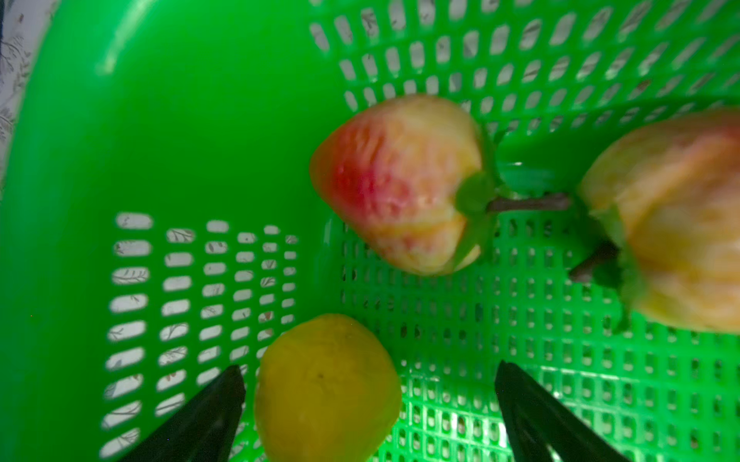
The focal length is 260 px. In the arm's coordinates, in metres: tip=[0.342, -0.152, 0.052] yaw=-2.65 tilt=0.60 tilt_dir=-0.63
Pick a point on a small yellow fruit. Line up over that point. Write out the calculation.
Small yellow fruit: pixel (326, 384)
Where the gripper would land: (368, 381)
Error right in the picture ≈ -0.012 m
Error up in the picture ≈ 0.002 m
Picture right, in the arm's axes = (cos(yaw), sin(yaw)) = (cos(-2.65), sin(-2.65)) = (-0.882, -0.472)
Picture up, in the arm's axes = (-sin(yaw), cos(yaw)) = (0.472, -0.882)
Move = error right × picture right + error up × picture up = -0.012 × (-0.882, -0.472) + 0.002 × (0.472, -0.882) = (0.012, 0.004) m
Goal = tip + move = (0.342, -0.152) + (0.012, 0.004) = (0.354, -0.148) m
Length of the move = √(0.012² + 0.004²) = 0.013 m
Lined up before the move (within 0.02 m)? 0.013 < 0.02, so yes
